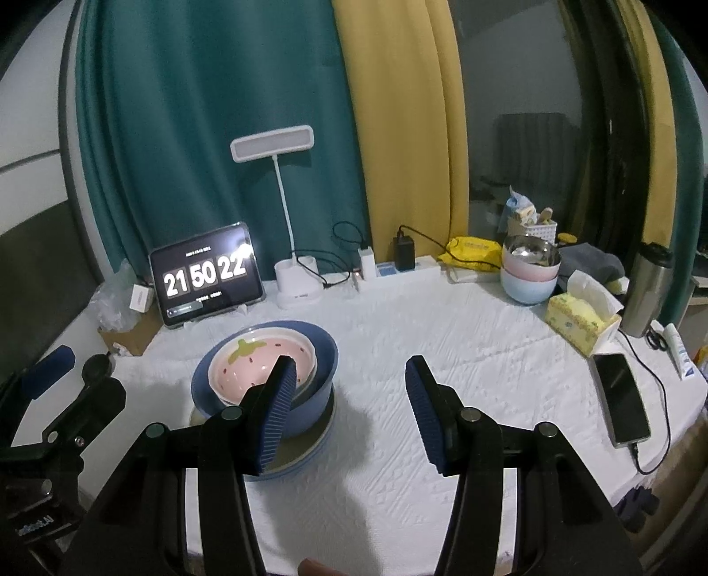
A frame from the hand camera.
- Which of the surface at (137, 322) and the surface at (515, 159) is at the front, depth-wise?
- the surface at (137, 322)
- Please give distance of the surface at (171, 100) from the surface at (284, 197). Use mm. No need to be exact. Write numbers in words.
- three hundred seventy-two millimetres
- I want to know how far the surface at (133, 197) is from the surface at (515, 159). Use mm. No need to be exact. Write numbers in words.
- one thousand two hundred fifty-two millimetres
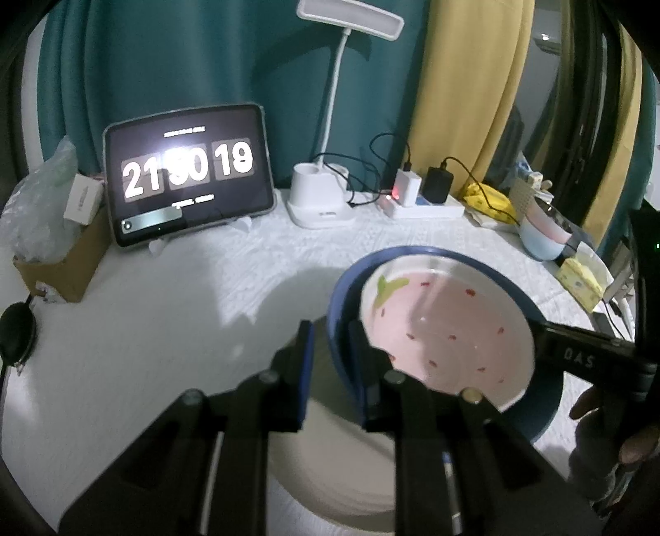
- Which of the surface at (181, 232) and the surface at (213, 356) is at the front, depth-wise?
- the surface at (213, 356)
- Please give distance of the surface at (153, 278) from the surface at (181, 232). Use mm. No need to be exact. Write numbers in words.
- eighty-four millimetres
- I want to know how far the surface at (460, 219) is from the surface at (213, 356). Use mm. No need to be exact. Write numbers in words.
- five hundred eight millimetres
